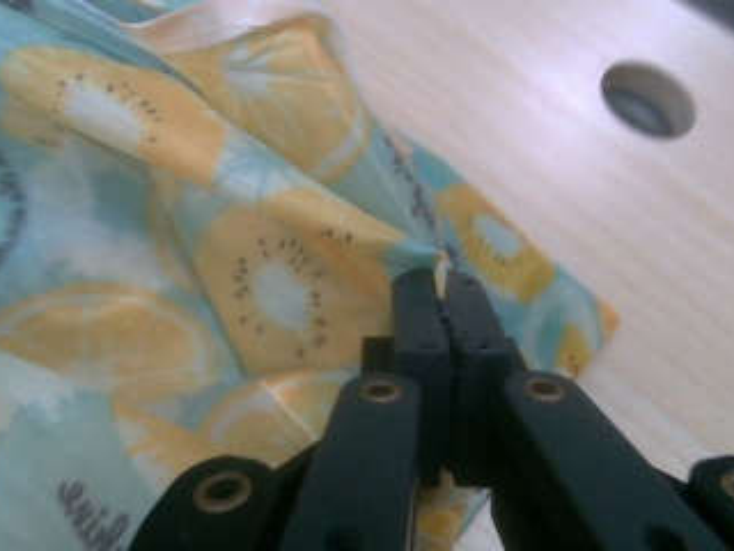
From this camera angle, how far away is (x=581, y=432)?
2.34 inches

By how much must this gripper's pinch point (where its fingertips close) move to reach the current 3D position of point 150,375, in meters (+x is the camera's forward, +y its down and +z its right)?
(0.041, 0.024, -0.078)

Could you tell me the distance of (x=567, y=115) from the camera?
0.232 meters

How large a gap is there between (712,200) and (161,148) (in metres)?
0.230

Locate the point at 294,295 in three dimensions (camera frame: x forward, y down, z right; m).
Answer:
(0.144, 0.006, -0.021)

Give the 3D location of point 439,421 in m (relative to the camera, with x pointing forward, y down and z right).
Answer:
(0.077, 0.023, 0.011)

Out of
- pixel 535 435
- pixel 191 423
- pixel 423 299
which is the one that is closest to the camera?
pixel 535 435

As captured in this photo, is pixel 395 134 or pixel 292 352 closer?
pixel 292 352

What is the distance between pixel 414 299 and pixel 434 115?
153 millimetres

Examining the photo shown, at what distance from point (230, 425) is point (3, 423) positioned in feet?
0.190

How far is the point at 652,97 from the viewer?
0.248 metres

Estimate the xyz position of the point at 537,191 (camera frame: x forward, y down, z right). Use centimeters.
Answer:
(21.3, -3.6, 7.4)

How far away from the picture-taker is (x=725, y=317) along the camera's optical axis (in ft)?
0.649

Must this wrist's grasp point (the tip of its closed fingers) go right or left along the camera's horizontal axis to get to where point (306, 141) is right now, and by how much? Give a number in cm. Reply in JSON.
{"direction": "left", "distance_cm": 3.1}

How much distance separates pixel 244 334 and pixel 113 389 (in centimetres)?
4.1

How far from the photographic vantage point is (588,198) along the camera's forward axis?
21.5 centimetres

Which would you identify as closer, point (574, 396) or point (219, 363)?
point (574, 396)

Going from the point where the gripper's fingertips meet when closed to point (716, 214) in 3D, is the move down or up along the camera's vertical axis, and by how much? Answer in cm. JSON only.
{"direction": "up", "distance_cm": 3.4}

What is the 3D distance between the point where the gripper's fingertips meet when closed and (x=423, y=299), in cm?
1.8

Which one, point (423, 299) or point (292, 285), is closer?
point (423, 299)

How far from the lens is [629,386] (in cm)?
18.2

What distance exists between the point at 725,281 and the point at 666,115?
90 millimetres

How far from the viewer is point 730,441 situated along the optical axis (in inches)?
6.99

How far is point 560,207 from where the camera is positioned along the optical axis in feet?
0.693

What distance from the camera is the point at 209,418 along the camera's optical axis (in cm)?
14.2

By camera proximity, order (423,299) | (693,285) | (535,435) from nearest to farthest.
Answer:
(535,435) < (423,299) < (693,285)
